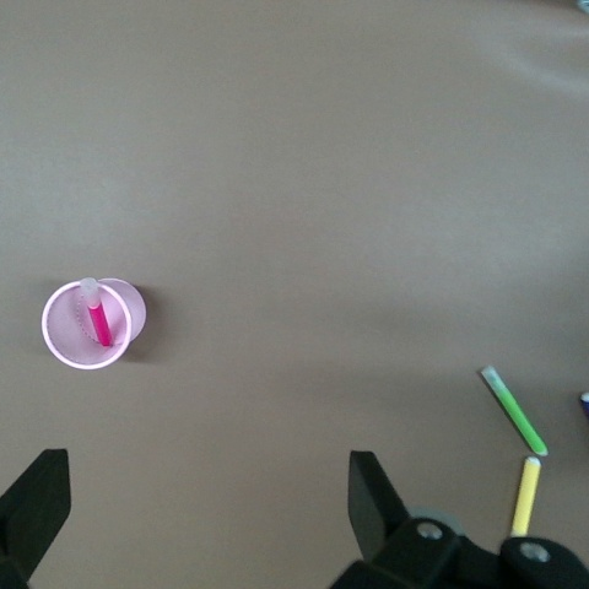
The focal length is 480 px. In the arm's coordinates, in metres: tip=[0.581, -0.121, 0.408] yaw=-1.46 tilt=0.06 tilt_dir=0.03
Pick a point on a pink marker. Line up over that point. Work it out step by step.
Pink marker: at (90, 287)
Going straight down, the gripper lands at: (230, 340)
Gap right in the picture ≈ -0.131 m
Gap up in the picture ≈ 0.067 m
Picture right, in the arm's axes = (cos(yaw), sin(yaw)) = (cos(-1.46), sin(-1.46)) = (0.111, -0.994)
Picture up, in the arm's axes = (-sin(yaw), cos(yaw)) = (0.994, 0.111)
Move = gap right · picture right + gap up · picture up = -0.131 · (0.111, -0.994) + 0.067 · (0.994, 0.111) = (0.052, 0.138) m
New position = tip + move = (0.581, -0.121) + (0.052, 0.138) = (0.633, 0.017) m
Length of the move = √(0.052² + 0.138²) = 0.147 m
Lined up before moving (within 0.02 m)? 0.147 ≥ 0.02, so no
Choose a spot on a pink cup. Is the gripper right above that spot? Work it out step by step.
Pink cup: at (68, 328)
Going straight down, the gripper lands at: (230, 340)
Gap right in the picture ≈ -0.178 m
Gap up in the picture ≈ 0.023 m
Picture right, in the arm's axes = (cos(yaw), sin(yaw)) = (cos(-1.46), sin(-1.46)) = (0.111, -0.994)
Picture up, in the arm's axes = (-sin(yaw), cos(yaw)) = (0.994, 0.111)
Move = gap right · picture right + gap up · picture up = -0.178 · (0.111, -0.994) + 0.023 · (0.994, 0.111) = (0.003, 0.179) m
New position = tip + move = (0.581, -0.121) + (0.003, 0.179) = (0.584, 0.058) m
Length of the move = √(0.003² + 0.179²) = 0.179 m
Lined up (within 0.02 m)? 0.179 ≥ 0.02, so no
